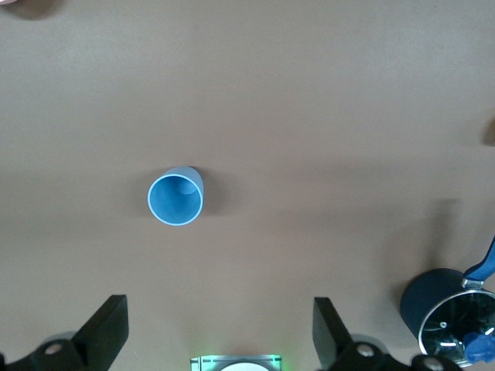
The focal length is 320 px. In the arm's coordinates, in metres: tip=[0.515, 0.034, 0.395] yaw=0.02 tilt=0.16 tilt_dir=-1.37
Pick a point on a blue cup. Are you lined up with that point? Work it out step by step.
Blue cup: pixel (175, 196)
Where the gripper would land: (228, 162)
Offset right in the picture ≈ -0.091 m
Offset up in the picture ≈ -0.053 m
Picture right, in the arm's axes = (cos(yaw), sin(yaw)) = (cos(0.02), sin(0.02)) = (1.000, 0.020)
Picture up, in the arm's axes = (-sin(yaw), cos(yaw)) = (-0.020, 1.000)
Move = offset right × picture right + offset up × picture up = -0.091 × (1.000, 0.020) + (-0.053) × (-0.020, 1.000) = (-0.090, -0.055) m
Target = tip + move = (0.515, 0.034) + (-0.090, -0.055) = (0.425, -0.021) m
Distance to move = √((-0.090)² + (-0.055)²) = 0.105 m
Lined up (within 0.02 m)? 0.105 ≥ 0.02, so no
